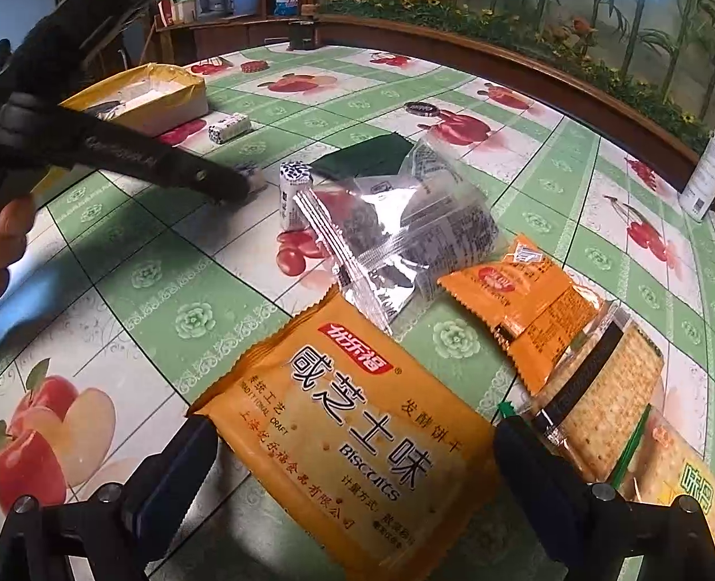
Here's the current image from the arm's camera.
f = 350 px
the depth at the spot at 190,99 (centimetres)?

27 centimetres

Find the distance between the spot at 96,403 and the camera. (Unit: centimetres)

12 centimetres

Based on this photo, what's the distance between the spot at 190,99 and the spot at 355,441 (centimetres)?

33 centimetres

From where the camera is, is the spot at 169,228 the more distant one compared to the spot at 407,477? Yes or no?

yes

